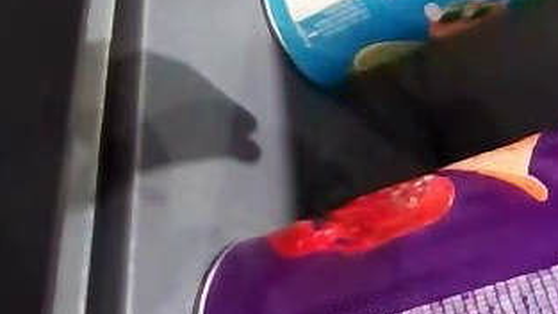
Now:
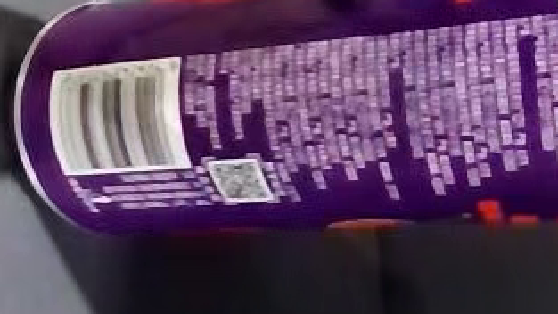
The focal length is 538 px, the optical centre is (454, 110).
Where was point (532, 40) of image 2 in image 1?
out of view
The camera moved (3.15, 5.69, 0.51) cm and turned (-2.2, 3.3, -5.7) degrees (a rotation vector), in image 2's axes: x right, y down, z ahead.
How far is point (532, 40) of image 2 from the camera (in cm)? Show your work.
In image 1: out of view, so can't triangulate
Depth ≈ 10.8 cm
